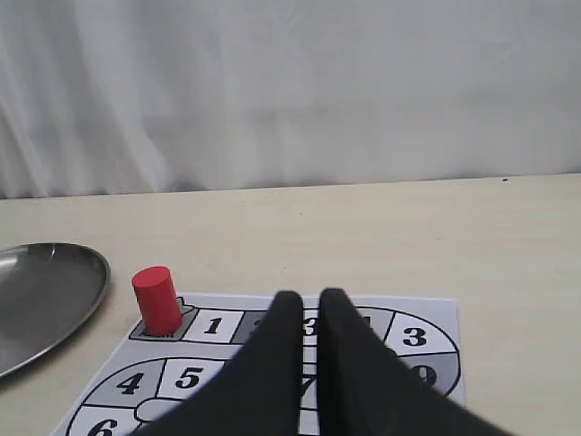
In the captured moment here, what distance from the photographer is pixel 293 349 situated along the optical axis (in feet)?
0.29

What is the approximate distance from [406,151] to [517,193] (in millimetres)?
152

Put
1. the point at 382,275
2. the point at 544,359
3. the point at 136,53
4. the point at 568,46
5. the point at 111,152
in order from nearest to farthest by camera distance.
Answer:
the point at 544,359
the point at 382,275
the point at 568,46
the point at 136,53
the point at 111,152

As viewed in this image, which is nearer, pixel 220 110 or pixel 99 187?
pixel 220 110

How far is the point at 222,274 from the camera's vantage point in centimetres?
55.7

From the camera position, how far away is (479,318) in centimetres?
44.3

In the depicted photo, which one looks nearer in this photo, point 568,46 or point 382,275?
point 382,275

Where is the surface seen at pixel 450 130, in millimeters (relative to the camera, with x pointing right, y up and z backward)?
(214, 117, -682)

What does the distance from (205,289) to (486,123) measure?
0.42m

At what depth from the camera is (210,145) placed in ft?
2.48

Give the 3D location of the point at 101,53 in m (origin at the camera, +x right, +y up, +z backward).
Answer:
(-0.264, 0.229, -0.715)

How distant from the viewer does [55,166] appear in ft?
2.68

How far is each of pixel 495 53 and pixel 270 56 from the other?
0.28m

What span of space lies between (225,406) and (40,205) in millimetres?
837

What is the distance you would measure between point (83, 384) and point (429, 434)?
1.408 ft

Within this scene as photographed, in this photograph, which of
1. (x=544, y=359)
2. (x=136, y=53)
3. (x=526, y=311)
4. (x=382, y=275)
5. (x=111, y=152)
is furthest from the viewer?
(x=111, y=152)

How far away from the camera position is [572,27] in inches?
23.58

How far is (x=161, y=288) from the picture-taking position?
456mm

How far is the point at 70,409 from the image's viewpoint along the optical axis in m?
0.41

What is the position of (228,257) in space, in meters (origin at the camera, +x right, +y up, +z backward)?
(-0.071, -0.046, -0.587)

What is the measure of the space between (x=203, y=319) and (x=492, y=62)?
0.46 metres

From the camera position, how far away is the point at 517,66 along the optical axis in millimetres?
630

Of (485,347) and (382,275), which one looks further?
(382,275)
